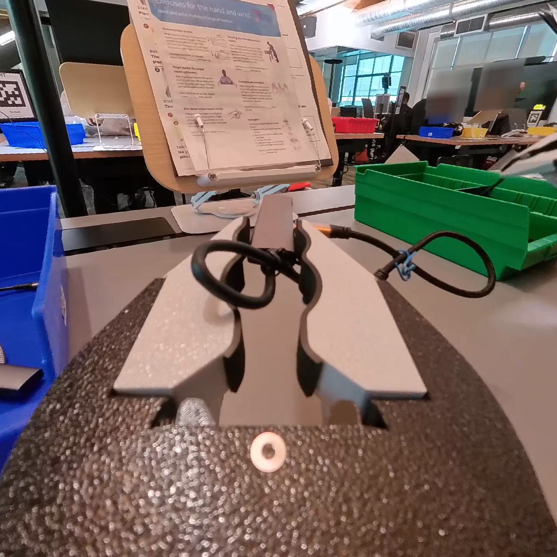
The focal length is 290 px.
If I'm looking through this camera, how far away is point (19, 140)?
The camera is 1299 millimeters from point (19, 140).
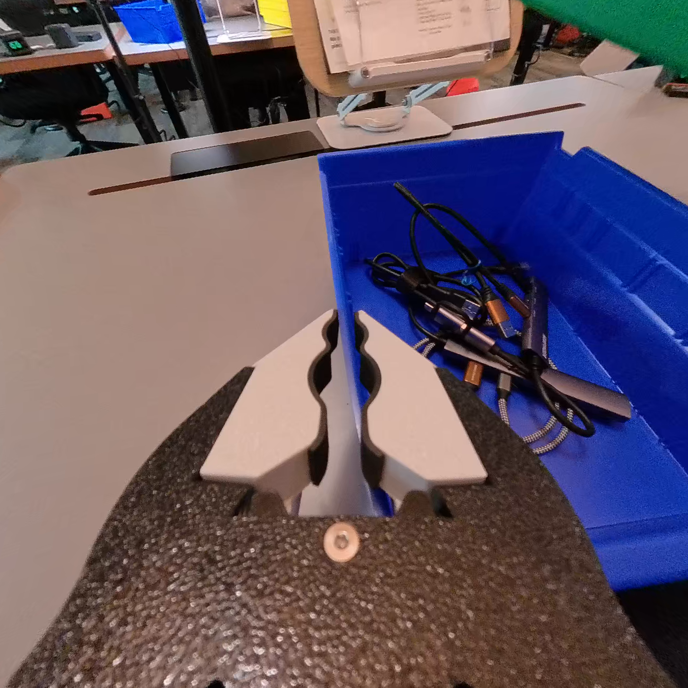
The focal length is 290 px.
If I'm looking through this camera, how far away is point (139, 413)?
The camera is 220 millimeters from point (139, 413).
